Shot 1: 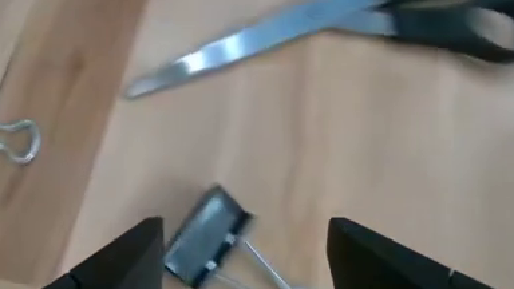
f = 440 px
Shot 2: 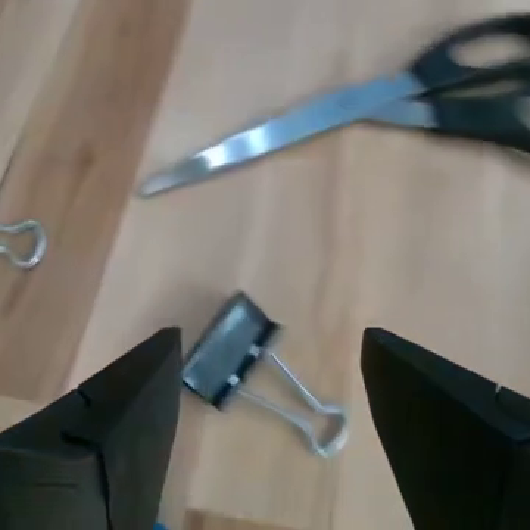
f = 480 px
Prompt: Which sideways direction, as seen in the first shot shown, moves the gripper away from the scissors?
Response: Left.

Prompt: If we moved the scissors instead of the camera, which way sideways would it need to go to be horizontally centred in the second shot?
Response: Left.

